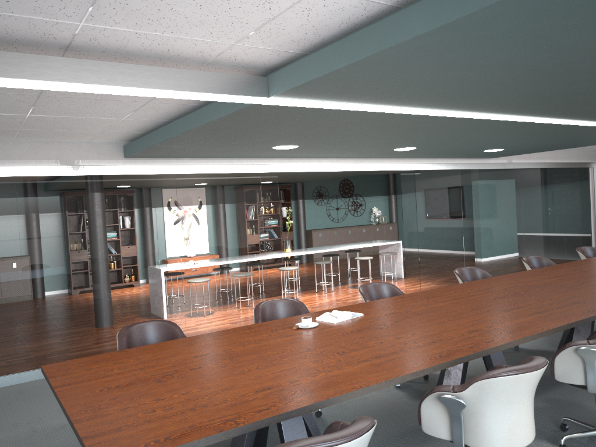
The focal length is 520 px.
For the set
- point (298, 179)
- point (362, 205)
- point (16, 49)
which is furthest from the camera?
point (362, 205)

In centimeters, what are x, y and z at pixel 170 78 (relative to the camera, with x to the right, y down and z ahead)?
(-59, -67, 240)

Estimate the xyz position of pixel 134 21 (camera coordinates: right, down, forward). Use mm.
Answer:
(-617, -762, 1945)

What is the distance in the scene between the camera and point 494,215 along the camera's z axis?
8.43m

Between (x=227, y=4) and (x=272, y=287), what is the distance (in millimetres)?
4593

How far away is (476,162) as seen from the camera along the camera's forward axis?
8049 mm

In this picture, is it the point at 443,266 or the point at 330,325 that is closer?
the point at 330,325

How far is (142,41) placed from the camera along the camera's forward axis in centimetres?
218

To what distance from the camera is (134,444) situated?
1704 millimetres

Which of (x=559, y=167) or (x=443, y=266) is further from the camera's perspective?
(x=559, y=167)

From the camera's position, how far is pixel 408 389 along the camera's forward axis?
13.1 ft

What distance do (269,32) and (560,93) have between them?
188cm

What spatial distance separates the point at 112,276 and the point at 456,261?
510cm

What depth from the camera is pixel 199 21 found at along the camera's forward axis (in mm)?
1988

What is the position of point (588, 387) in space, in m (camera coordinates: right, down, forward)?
(1.55, 0.88, 2.76)

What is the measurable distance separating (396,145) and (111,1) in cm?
399

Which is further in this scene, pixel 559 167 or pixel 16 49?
pixel 559 167

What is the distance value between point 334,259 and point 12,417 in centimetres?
1006

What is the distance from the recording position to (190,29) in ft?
6.77

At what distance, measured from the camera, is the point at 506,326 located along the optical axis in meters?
2.94

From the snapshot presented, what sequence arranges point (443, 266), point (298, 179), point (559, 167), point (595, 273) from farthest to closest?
point (298, 179)
point (559, 167)
point (443, 266)
point (595, 273)

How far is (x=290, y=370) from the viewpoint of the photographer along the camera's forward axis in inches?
93.8

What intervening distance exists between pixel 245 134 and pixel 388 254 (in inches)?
227
